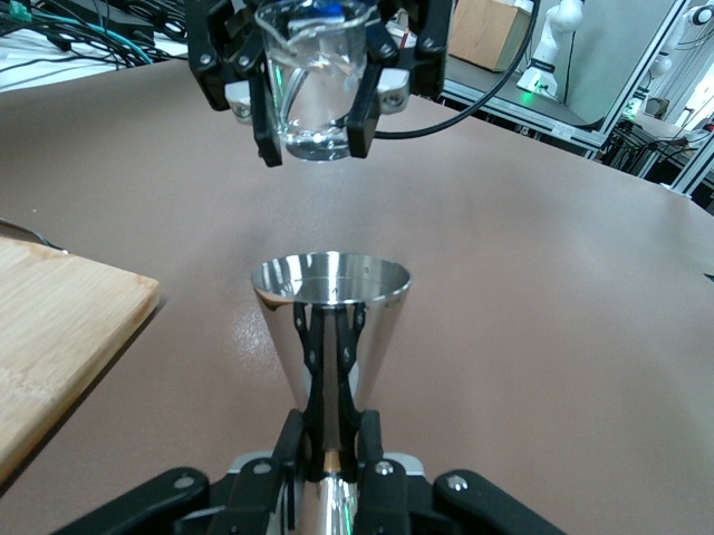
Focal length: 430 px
Q1. Which lies at a shorter distance from the camera: the cup @ 330,318 or the spot at 470,233? Use a full sentence. Write None for anything that's not in the picture.
A1. Looking at the cup @ 330,318 and the spot at 470,233, what sits nearer the lens is the cup @ 330,318.

Q2. Give an estimate of the distance between the spot at 136,283 and the spot at 423,251. Roughly is fine. Use a full sentence.
A2. A string stretched from the spot at 136,283 to the spot at 423,251 would measure 28 cm.

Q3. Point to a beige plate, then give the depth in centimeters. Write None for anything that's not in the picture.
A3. None

Q4. Now find how far the spot at 81,31 is from the spot at 365,261. Roughly is fine. Use a full sentence.
A4. distance from the spot at 365,261 to the spot at 81,31 is roughly 77 cm

